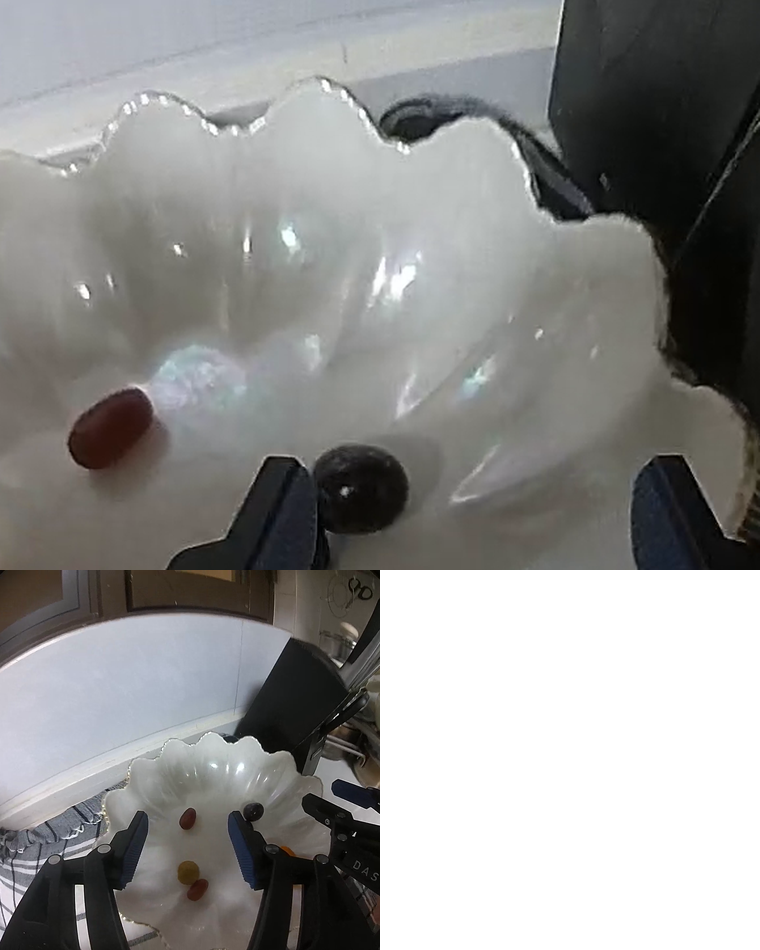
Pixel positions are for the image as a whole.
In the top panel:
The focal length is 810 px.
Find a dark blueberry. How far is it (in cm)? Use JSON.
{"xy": [361, 486], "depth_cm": 20.5}
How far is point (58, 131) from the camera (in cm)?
30.1
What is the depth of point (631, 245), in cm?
20.4
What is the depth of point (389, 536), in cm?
21.6
